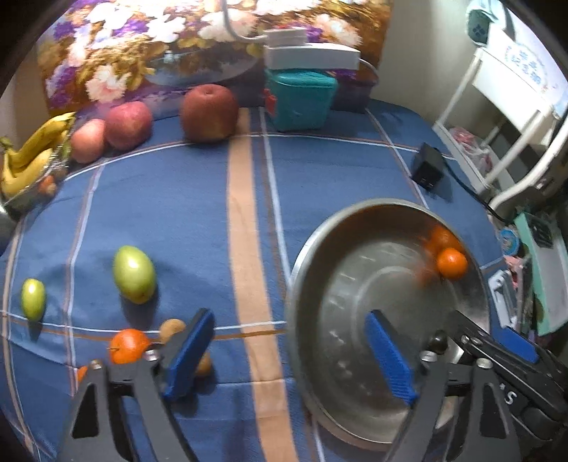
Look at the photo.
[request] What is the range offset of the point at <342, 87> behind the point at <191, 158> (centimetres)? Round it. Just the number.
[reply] 5
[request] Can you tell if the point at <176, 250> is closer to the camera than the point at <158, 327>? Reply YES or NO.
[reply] NO
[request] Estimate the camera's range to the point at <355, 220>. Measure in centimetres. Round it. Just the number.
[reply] 19
